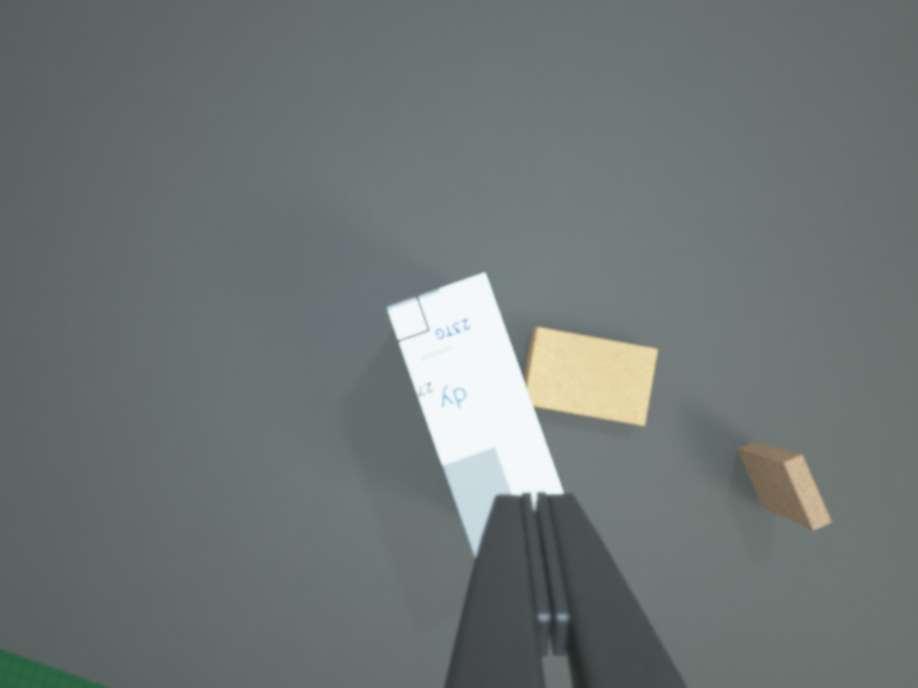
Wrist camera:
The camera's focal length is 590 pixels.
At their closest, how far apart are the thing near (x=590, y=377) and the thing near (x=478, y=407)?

6 mm

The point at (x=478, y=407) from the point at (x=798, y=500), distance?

249 mm

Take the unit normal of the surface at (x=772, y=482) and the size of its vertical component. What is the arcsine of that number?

0°

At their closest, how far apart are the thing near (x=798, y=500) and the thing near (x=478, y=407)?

163 mm

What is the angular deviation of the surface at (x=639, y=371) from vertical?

90°

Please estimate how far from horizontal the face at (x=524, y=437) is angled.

0°

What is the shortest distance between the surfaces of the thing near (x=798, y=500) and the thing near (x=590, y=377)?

86 mm

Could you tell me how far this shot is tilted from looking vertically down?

2°

